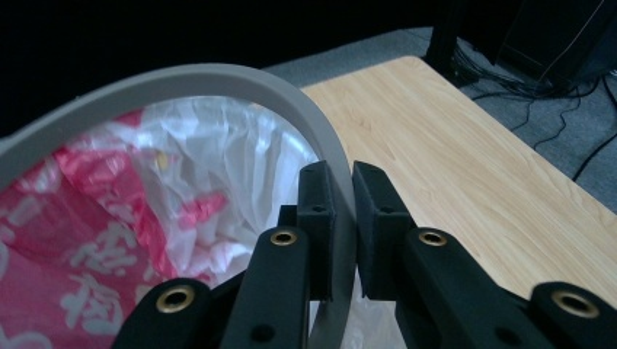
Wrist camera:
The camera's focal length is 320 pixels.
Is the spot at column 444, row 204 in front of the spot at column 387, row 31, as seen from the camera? Yes
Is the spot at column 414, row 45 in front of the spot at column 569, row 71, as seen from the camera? No
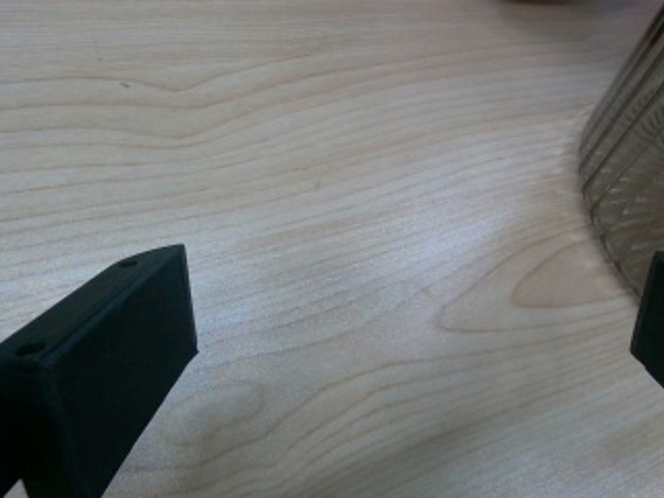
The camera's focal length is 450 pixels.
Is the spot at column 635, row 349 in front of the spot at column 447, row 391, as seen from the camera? Yes
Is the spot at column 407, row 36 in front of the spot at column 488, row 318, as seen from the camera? No
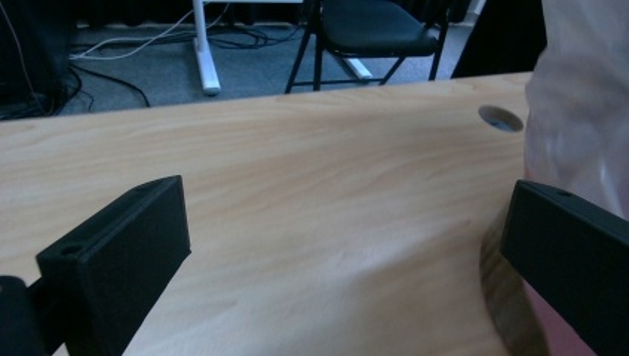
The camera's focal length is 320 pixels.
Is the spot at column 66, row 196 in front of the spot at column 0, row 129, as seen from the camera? Yes
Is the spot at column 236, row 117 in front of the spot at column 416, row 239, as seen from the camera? No
